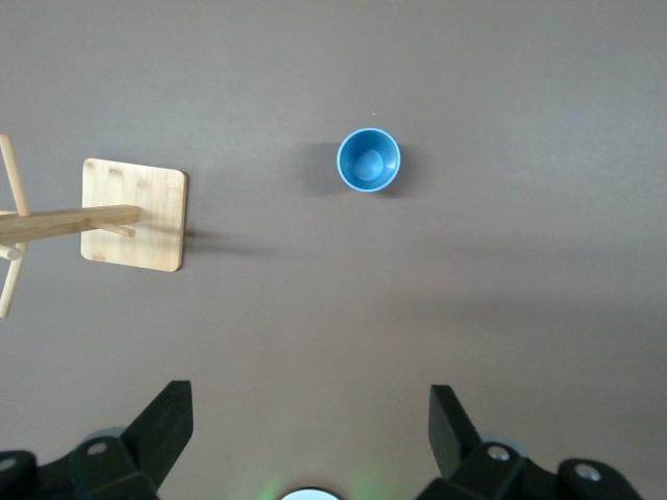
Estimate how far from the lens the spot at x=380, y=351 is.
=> About 65 cm.
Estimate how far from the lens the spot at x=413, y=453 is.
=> About 68 cm.
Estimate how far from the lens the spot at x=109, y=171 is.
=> About 62 cm.
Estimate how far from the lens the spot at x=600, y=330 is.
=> About 63 cm.
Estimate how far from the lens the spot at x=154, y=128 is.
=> About 61 cm.
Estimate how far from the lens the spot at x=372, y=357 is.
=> About 66 cm.
